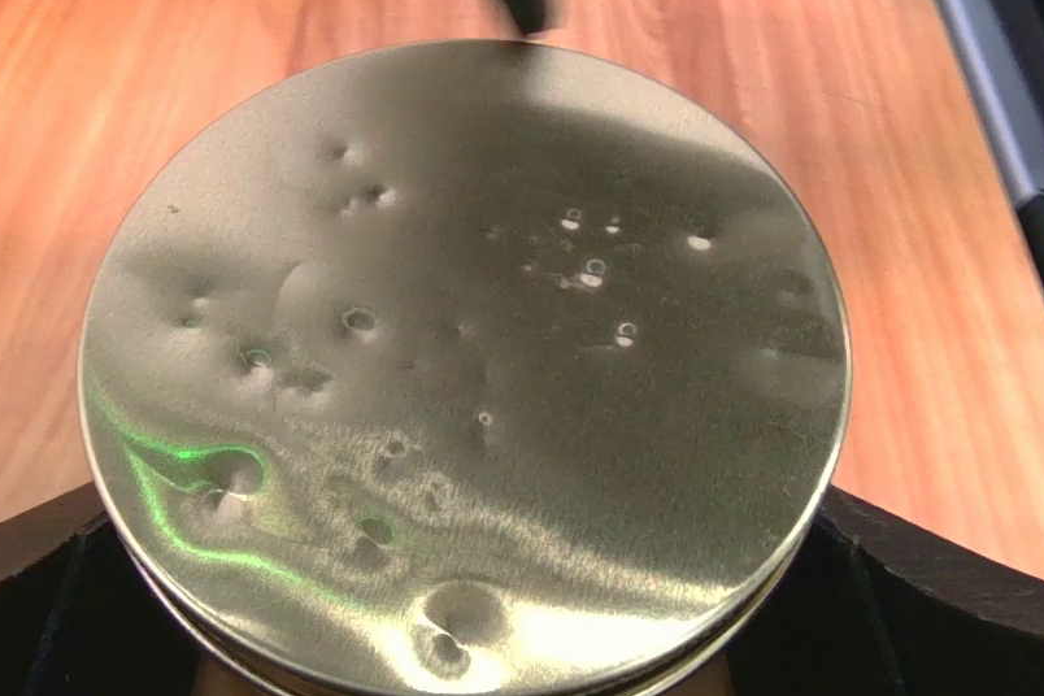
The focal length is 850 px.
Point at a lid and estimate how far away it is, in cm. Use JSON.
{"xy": [466, 348], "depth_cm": 8.6}
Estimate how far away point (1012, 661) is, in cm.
6.4
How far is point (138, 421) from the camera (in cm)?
8.2
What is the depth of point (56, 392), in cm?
16.1
